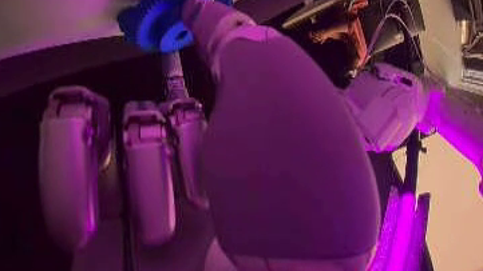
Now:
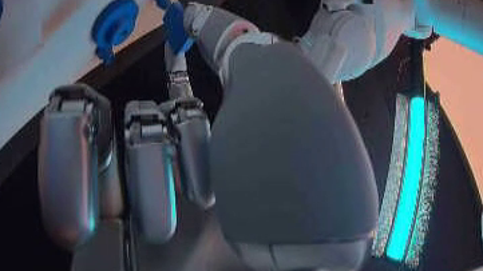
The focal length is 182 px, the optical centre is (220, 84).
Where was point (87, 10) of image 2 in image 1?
out of view
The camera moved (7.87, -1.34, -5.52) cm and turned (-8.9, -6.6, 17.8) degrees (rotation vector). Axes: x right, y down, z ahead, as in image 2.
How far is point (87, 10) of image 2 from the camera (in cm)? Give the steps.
Same point in image 1: out of view, so can't triangulate
Estimated depth ≈ 13.4 cm
